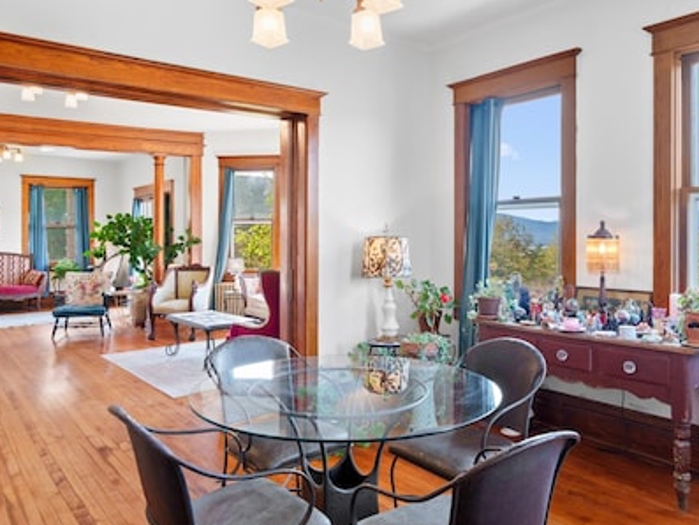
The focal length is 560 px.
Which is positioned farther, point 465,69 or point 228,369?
point 465,69

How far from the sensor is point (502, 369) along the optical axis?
9.08ft

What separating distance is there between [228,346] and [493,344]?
138 centimetres

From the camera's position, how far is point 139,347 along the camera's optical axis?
23.4ft

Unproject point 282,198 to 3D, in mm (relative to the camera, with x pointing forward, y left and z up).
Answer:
(4166, 489, 478)

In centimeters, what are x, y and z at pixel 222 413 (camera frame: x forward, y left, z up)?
(225, 50, -59)

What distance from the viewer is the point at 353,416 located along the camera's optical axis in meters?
2.13

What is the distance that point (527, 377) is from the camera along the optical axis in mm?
2627

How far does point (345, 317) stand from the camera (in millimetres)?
4331

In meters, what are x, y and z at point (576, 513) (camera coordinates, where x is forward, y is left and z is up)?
(2.78, -1.13, -1.25)

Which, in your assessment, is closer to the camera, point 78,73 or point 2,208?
point 78,73

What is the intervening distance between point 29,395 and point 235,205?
174 inches

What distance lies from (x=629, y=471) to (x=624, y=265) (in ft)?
4.06

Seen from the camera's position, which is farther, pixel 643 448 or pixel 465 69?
pixel 465 69

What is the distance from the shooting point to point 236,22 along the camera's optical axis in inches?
145

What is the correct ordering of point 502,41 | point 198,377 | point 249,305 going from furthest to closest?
point 249,305, point 198,377, point 502,41

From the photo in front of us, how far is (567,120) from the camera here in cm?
380

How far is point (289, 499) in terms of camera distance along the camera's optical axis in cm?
202

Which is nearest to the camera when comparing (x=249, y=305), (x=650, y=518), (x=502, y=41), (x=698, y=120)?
(x=650, y=518)

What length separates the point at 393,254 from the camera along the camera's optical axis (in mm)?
4087

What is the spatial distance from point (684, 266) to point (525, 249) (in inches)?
45.6

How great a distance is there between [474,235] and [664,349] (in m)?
1.84

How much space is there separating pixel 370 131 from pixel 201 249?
5.25 m
